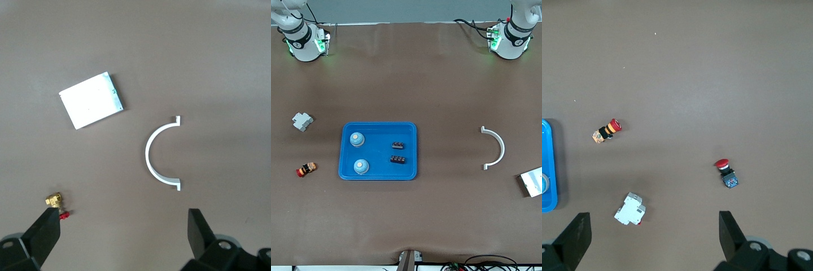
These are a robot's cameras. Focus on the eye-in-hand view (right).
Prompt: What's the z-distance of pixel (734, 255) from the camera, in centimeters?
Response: About 11.0 centimeters.

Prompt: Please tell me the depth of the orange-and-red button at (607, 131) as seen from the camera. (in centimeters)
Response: 58.9 centimeters, roughly.

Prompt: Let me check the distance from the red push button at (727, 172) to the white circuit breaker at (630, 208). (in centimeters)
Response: The distance is about 28.5 centimeters.

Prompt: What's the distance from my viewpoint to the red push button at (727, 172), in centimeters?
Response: It's about 61.7 centimeters away.

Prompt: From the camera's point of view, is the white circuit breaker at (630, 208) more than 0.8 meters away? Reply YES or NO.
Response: NO

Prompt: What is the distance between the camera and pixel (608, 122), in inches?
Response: Roughly 24.2 inches from the viewpoint.

